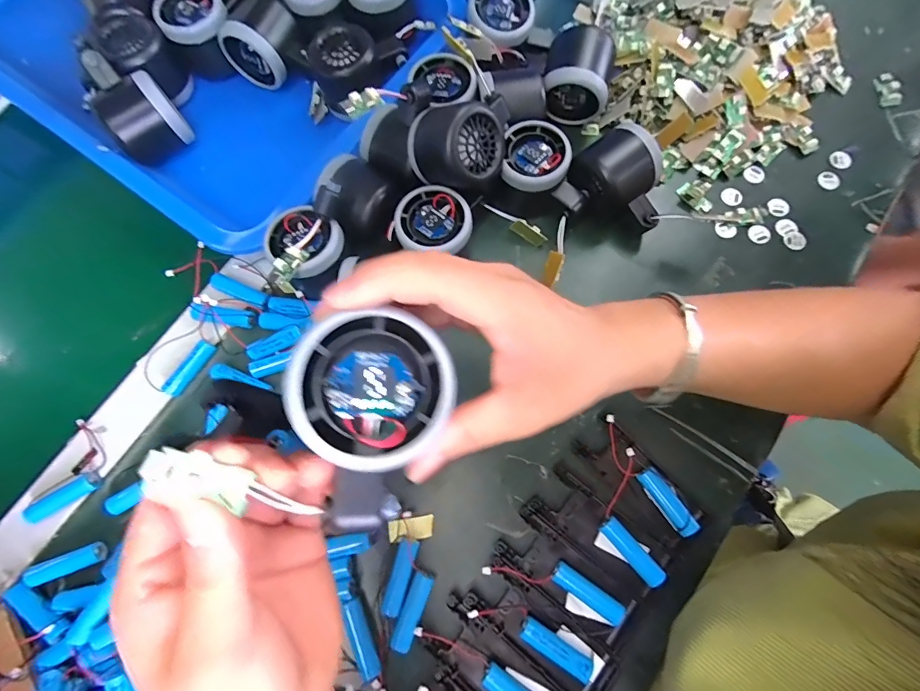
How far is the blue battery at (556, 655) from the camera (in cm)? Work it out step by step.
Endpoints: (522, 625), (591, 675)
Actual size ≈ 5.6 cm
Apparent size = √((591 - 522)² + (675 - 625)²) = 85 px
Focal length ≈ 420 px
Distance from the camera = focal length · actual size / apparent size = 420 · 5.6 / 85 = 27.7 cm
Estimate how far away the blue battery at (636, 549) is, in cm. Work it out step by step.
Endpoints: (605, 521), (661, 584)
Actual size ≈ 5.9 cm
Apparent size = √((661 - 605)² + (584 - 521)²) = 84 px
Distance from the camera = focal length · actual size / apparent size = 420 · 5.9 / 84 = 29.5 cm
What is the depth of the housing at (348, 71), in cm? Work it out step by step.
Endpoints: (329, 111), (402, 41)
Actual size ≈ 8.9 cm
Apparent size = √((402 - 329)² + (111 - 41)²) = 101 px
Distance from the camera = focal length · actual size / apparent size = 420 · 8.9 / 101 = 37.0 cm
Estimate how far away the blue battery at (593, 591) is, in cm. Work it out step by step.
Endpoints: (555, 568), (623, 620)
Actual size ≈ 5.9 cm
Apparent size = √((623 - 555)² + (620 - 568)²) = 86 px
Distance from the camera = focal length · actual size / apparent size = 420 · 5.9 / 86 = 28.8 cm
